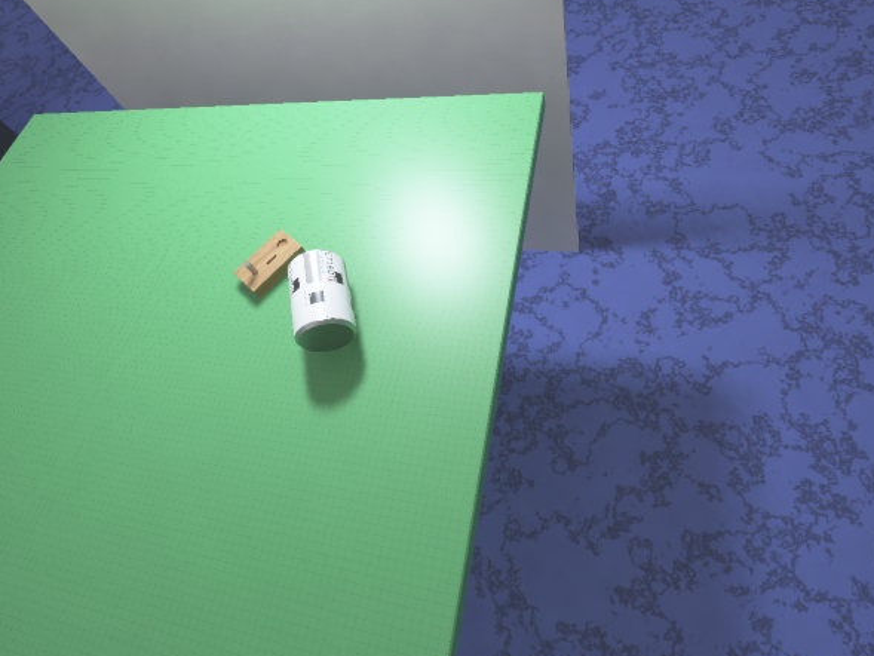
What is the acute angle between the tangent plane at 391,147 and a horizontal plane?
0°.

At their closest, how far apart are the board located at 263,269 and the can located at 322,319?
4.4 centimetres.

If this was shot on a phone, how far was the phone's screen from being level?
30°.

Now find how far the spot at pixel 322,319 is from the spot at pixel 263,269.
18.1 centimetres.

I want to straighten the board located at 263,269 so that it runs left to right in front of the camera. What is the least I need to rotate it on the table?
46°.

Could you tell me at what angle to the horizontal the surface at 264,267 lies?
4°.

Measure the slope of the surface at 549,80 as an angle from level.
90°.

